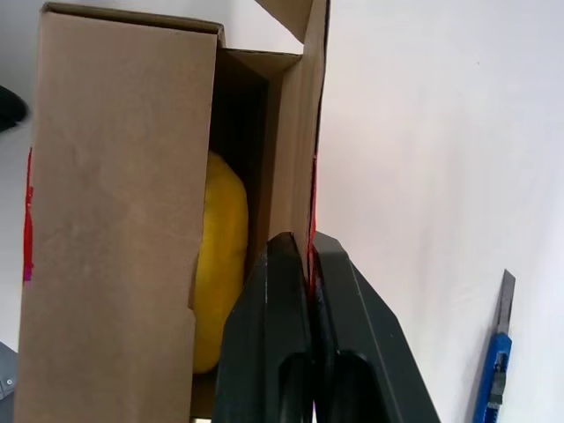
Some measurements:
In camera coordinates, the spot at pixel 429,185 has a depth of 23 cm.
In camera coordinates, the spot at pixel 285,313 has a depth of 6 cm.
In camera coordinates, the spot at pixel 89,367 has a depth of 9 cm.
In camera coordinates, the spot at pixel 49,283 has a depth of 9 cm.
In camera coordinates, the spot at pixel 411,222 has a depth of 23 cm.
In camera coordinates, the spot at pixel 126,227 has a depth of 9 cm.
